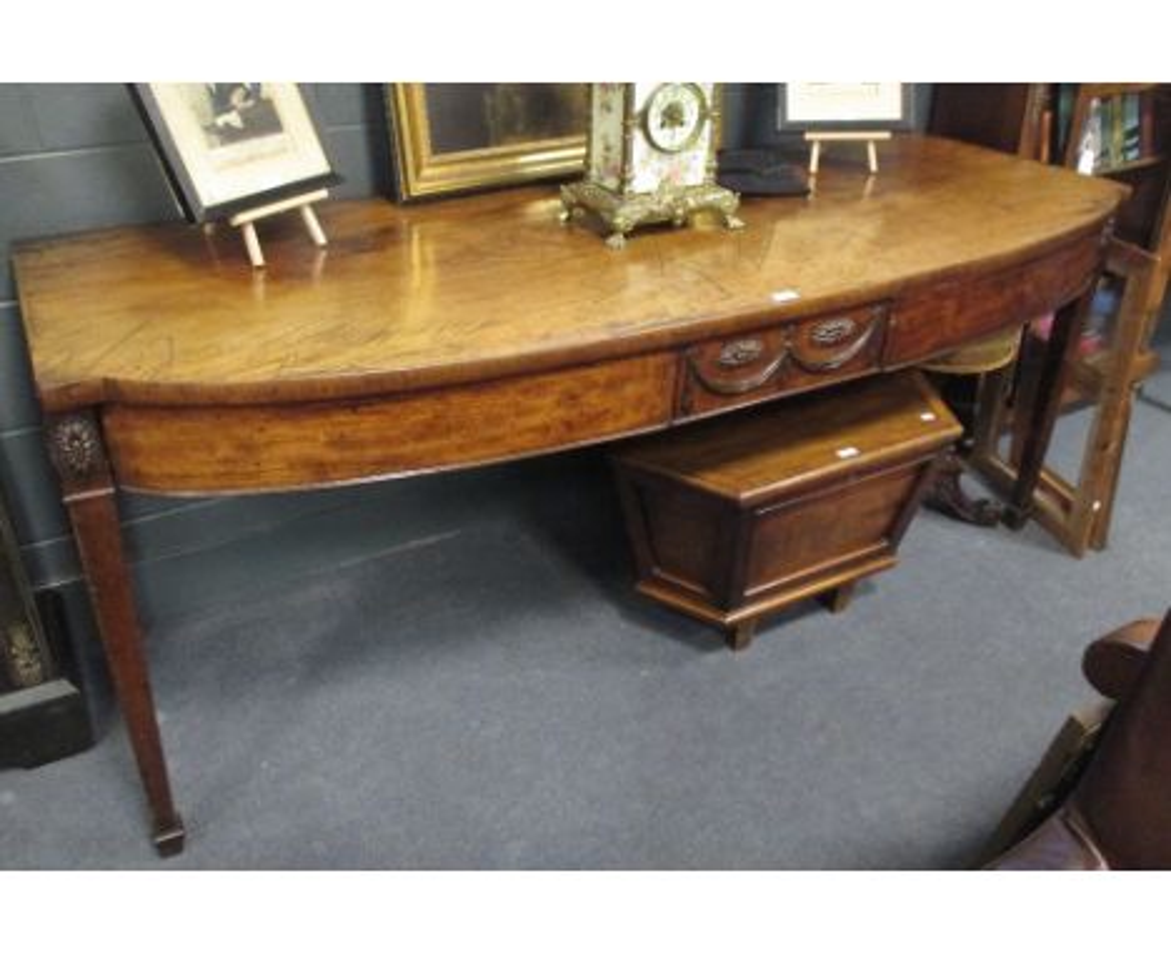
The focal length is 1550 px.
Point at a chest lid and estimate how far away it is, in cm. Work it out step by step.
Pixel: (801, 439)
Edges: (619, 461), (949, 411)
Size in the image = √((949 - 619)² + (461 - 411)²) = 334 px
Physical size ≈ 70.4 cm
Distance from the camera = focal length · physical size / size in the image = 1550 · 70.4 / 334 = 326.7 cm
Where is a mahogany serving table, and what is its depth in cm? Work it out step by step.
Pixel: (511, 341)
Edges: (46, 424), (1104, 228)
Size in the image = √((1104 - 46)² + (424 - 228)²) = 1076 px
Physical size ≈ 186.2 cm
Distance from the camera = focal length · physical size / size in the image = 1550 · 186.2 / 1076 = 268.2 cm
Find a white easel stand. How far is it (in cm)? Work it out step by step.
Pixel: (273, 211)
Edges: (241, 233), (329, 193)
Size in the image = √((329 - 241)² + (233 - 193)²) = 97 px
Physical size ≈ 16.9 cm
Distance from the camera = focal length · physical size / size in the image = 1550 · 16.9 / 97 = 270.1 cm
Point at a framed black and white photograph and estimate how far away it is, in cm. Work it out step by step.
Pixel: (233, 143)
Edges: (146, 123), (336, 176)
Size in the image = √((336 - 146)² + (176 - 123)²) = 197 px
Physical size ≈ 34.3 cm
Distance from the camera = focal length · physical size / size in the image = 1550 · 34.3 / 197 = 269.9 cm
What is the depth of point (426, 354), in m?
2.48
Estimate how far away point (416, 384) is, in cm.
246.9
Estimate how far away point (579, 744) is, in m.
3.22
